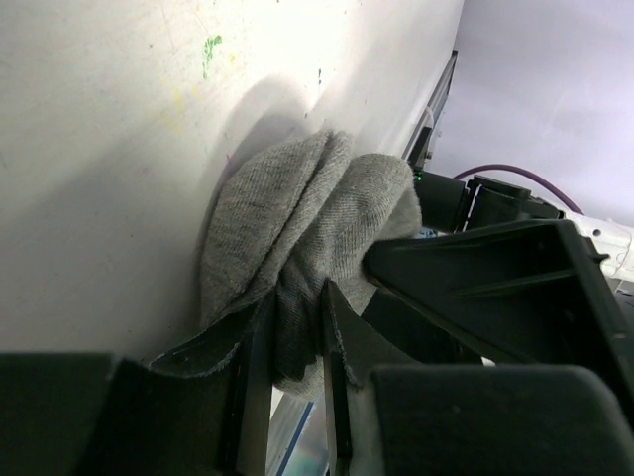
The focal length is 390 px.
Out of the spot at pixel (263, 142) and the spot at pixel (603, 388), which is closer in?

The spot at pixel (603, 388)

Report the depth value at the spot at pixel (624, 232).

38.4 cm

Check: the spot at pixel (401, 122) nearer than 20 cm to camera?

No

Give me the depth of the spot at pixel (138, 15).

6.8 cm

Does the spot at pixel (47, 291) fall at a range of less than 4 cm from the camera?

No

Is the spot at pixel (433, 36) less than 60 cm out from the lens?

Yes

